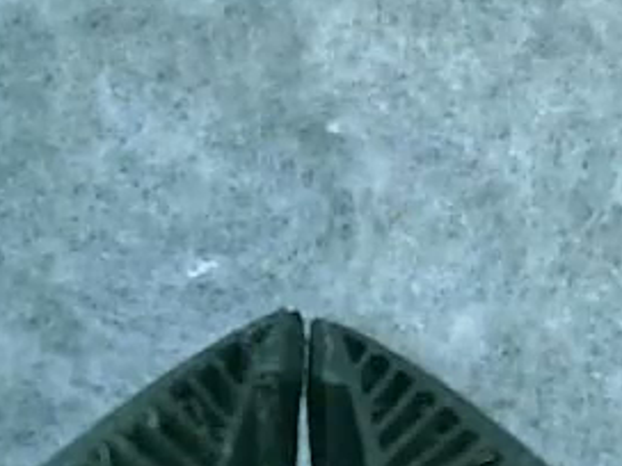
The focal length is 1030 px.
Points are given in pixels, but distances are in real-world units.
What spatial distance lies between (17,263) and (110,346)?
0.064ft

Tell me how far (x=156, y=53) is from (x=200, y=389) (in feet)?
0.225

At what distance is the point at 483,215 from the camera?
0.495 feet

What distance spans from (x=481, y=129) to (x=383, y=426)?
2.42 inches

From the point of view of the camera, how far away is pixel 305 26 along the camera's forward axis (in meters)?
0.160

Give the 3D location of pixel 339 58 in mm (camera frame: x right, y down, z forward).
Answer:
(4, -27, 159)

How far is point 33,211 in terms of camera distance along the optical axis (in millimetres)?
160

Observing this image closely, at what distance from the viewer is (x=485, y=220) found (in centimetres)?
15.1

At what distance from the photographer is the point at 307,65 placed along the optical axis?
15.9 cm

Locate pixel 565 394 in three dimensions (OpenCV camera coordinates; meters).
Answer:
(0.036, 0.023, 0.144)

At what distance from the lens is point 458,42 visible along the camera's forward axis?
0.157m

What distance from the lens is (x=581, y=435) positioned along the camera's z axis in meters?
0.143

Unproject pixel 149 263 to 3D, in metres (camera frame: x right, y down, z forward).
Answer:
(-0.024, 0.004, 0.156)

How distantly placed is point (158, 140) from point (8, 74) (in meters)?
0.027

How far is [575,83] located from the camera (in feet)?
0.503

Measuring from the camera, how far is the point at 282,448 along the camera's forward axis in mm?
117

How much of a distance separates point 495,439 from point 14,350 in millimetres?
80

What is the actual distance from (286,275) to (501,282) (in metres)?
0.031
